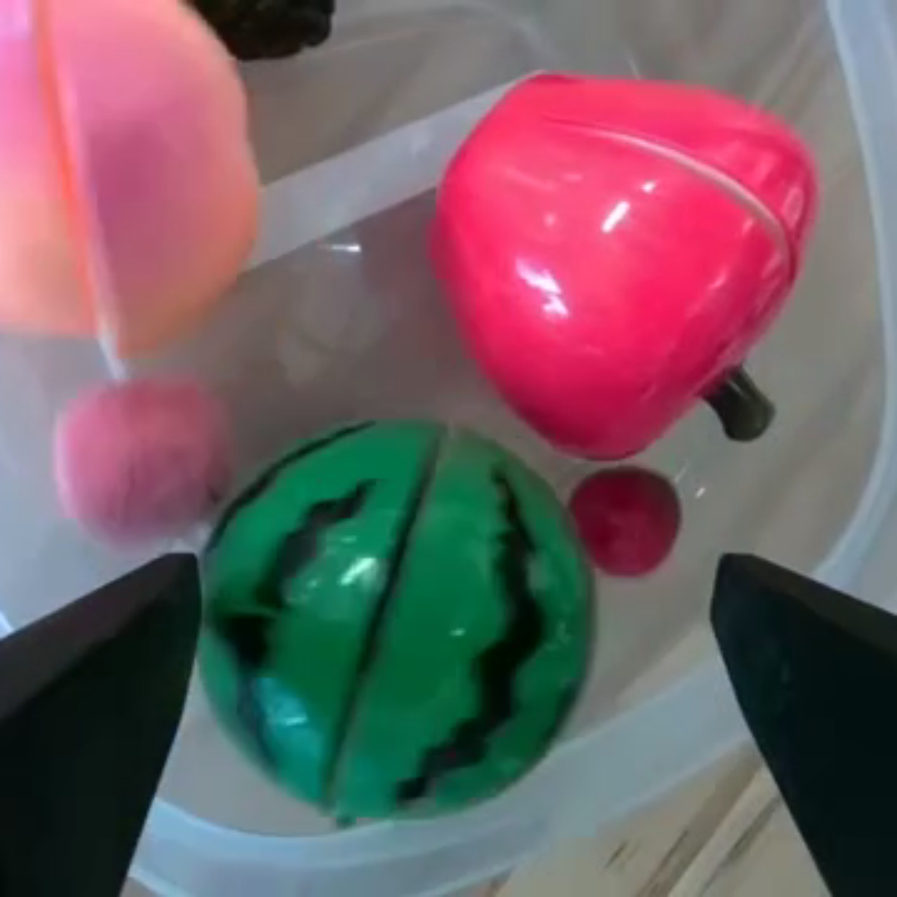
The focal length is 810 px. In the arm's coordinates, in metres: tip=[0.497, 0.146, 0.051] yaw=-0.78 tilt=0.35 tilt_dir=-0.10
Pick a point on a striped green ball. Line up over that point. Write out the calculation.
Striped green ball: at (397, 621)
Spot straight below the gripper: (477, 596)
Error right in the picture ≈ -0.012 m
Error up in the picture ≈ -0.001 m
Picture right, in the arm's axes = (cos(yaw), sin(yaw)) = (cos(-0.78), sin(-0.78)) = (0.711, -0.703)
Picture up, in the arm's axes = (-sin(yaw), cos(yaw)) = (0.703, 0.711)
Move = error right * picture right + error up * picture up = -0.012 * (0.711, -0.703) + (-0.001) * (0.703, 0.711) = (-0.009, 0.008) m
Goal = tip + move = (0.497, 0.146) + (-0.009, 0.008) = (0.488, 0.154) m
Length of the move = sqrt((-0.009)^2 + 0.008^2) = 0.012 m
Lined up before moving (within 0.02 m)? 0.012 < 0.02, so yes
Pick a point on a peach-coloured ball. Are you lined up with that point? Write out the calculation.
Peach-coloured ball: at (48, 150)
Spot straight below the gripper: (477, 596)
Error right in the picture ≈ -0.052 m
Error up in the picture ≈ 0.057 m
Picture right, in the arm's axes = (cos(yaw), sin(yaw)) = (cos(-0.78), sin(-0.78)) = (0.711, -0.703)
Picture up, in the arm's axes = (-sin(yaw), cos(yaw)) = (0.703, 0.711)
Move = error right * picture right + error up * picture up = -0.052 * (0.711, -0.703) + 0.057 * (0.703, 0.711) = (0.003, 0.077) m
Goal = tip + move = (0.497, 0.146) + (0.003, 0.077) = (0.500, 0.223) m
Length of the move = sqrt(0.003^2 + 0.077^2) = 0.077 m
Lined up (within 0.02 m)? 0.077 >= 0.02, so no
